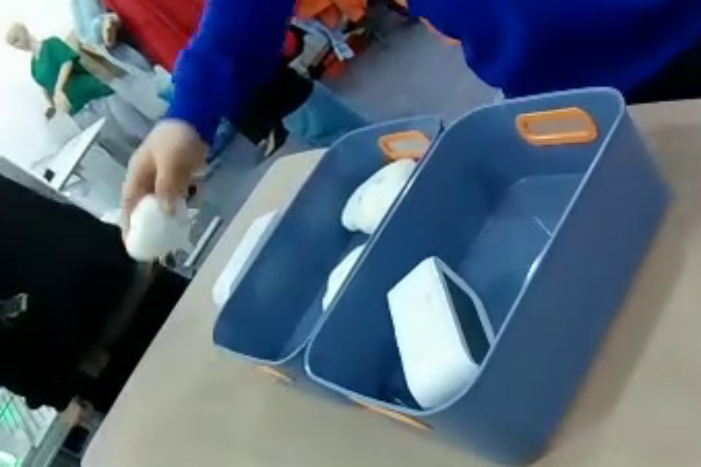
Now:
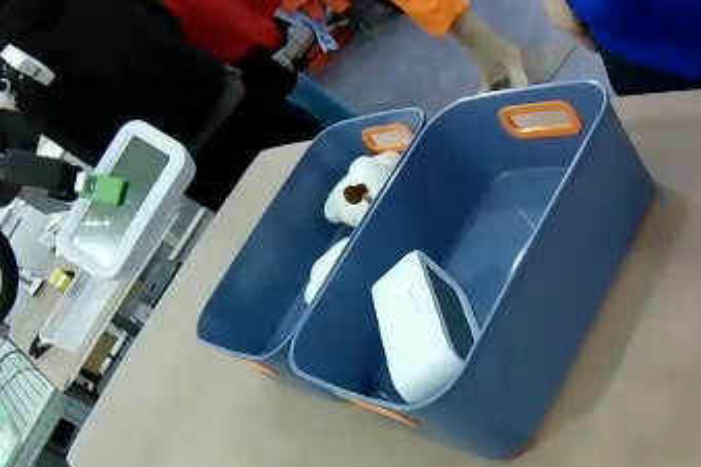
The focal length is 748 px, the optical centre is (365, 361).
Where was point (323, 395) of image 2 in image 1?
[338, 400]
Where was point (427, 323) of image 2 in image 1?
[443, 328]
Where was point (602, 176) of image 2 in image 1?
[618, 183]
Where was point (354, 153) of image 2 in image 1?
[371, 160]
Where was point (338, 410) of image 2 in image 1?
[351, 415]
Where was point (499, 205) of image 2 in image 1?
[515, 212]
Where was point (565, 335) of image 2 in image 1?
[580, 341]
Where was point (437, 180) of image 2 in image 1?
[453, 187]
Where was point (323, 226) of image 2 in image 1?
[340, 233]
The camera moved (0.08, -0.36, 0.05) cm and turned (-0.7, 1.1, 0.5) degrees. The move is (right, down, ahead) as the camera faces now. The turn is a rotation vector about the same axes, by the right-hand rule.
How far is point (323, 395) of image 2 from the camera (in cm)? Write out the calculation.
Same point in image 1: (338, 400)
Lens distortion: small
With the camera's turn undone = (338, 400) rotated by (0.7, -1.1, -0.5) degrees = (324, 391)
Shift in y = 391 − 395 = -4 px, too small to triangulate
Depth by eye ≈ 70.4 cm
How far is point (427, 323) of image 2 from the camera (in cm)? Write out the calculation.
Same point in image 1: (443, 328)
Lens distortion: small
With the camera's turn undone = (443, 328) rotated by (0.7, -1.1, -0.5) degrees = (428, 318)
Shift in y = 318 − 323 = -5 px, too small to triangulate
Depth by eye ≈ 50.9 cm
